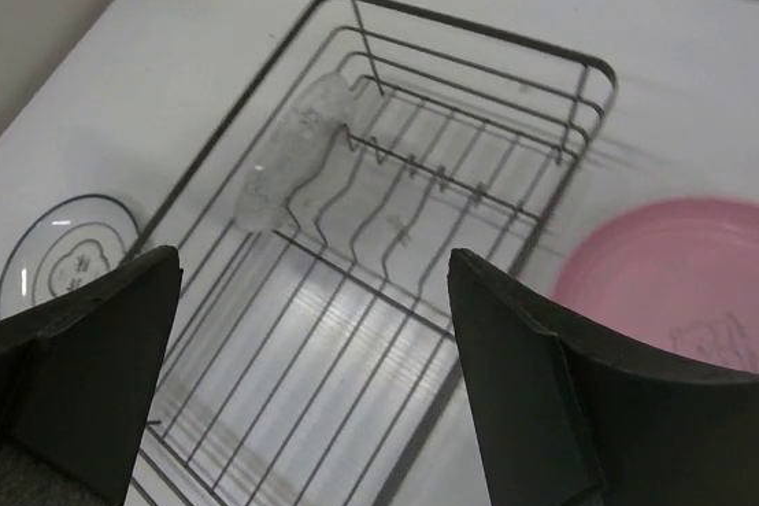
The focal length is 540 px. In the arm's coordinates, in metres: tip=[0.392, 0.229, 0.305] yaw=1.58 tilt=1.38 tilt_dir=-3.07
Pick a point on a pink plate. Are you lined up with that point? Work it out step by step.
Pink plate: at (666, 276)
Spot straight below the gripper: (461, 396)
Error right in the image ~ 0.150 m
Error up in the image ~ 0.072 m
Image right, in the arm's axes = (cos(yaw), sin(yaw)) = (cos(1.58), sin(1.58)) = (-0.009, 1.000)
Image up, in the arm's axes = (-sin(yaw), cos(yaw)) = (-1.000, -0.009)
Move = error right * image right + error up * image up = 0.150 * (-0.009, 1.000) + 0.072 * (-1.000, -0.009) = (-0.073, 0.149) m
Target = tip + move = (0.392, 0.229) + (-0.073, 0.149) = (0.319, 0.378) m
Distance to move = sqrt((-0.073)**2 + 0.149**2) = 0.166 m
Lined up (within 0.02 m)? 0.166 >= 0.02, so no
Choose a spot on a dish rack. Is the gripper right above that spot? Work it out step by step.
Dish rack: at (310, 376)
Spot straight below the gripper: (461, 396)
Error right in the image ~ -0.116 m
Error up in the image ~ 0.020 m
Image right, in the arm's axes = (cos(yaw), sin(yaw)) = (cos(1.58), sin(1.58)) = (-0.009, 1.000)
Image up, in the arm's axes = (-sin(yaw), cos(yaw)) = (-1.000, -0.009)
Move = error right * image right + error up * image up = -0.116 * (-0.009, 1.000) + 0.020 * (-1.000, -0.009) = (-0.019, -0.116) m
Target = tip + move = (0.392, 0.229) + (-0.019, -0.116) = (0.373, 0.113) m
Distance to move = sqrt((-0.019)**2 + (-0.116)**2) = 0.118 m
Lined up (within 0.02 m)? 0.118 >= 0.02, so no
